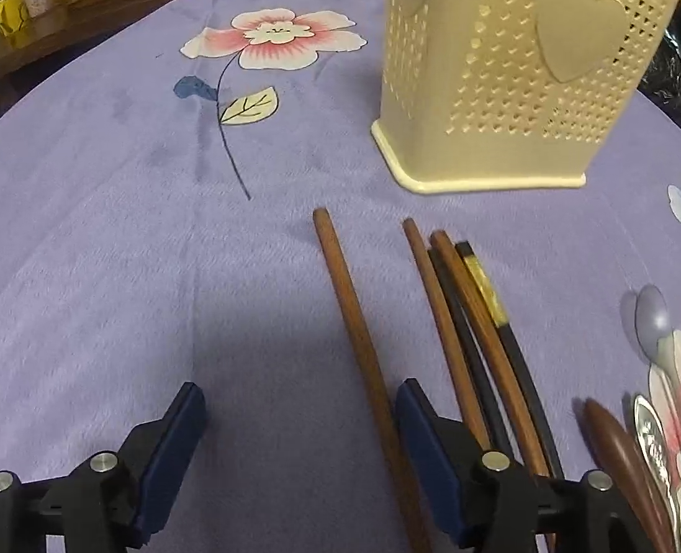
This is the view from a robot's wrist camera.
Q: Find the depth of the cream perforated holder at [518, 78]. Roughly is fine.
A: Around 133 millimetres.
Q: Estimate depth: the single brown chopstick at [362, 338]. Roughly is fine.
A: Around 134 millimetres.
Q: Which lies at the greater depth: pixel [59, 365] or the purple flowered cloth at [82, 245]?
A: The purple flowered cloth at [82, 245].
Q: Is it the case that pixel [150, 518] is closer to the camera than pixel [564, 109]? (Y/N)
A: Y.
